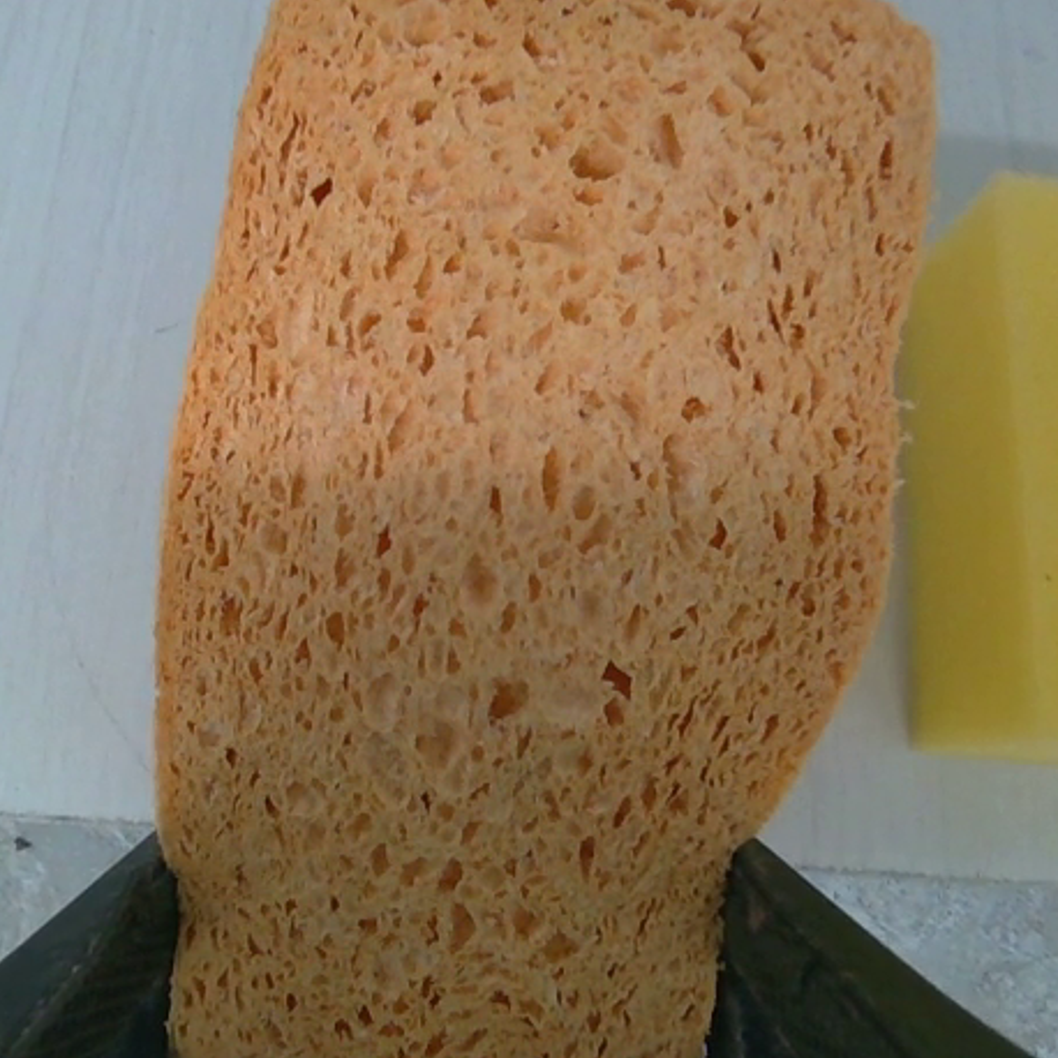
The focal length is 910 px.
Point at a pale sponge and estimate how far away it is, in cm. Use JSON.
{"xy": [539, 435], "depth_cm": 7.6}
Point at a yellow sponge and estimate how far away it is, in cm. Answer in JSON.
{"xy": [1031, 331], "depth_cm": 12.8}
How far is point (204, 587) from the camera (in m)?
0.079
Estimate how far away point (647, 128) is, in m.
0.076
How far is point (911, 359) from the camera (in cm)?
15.5
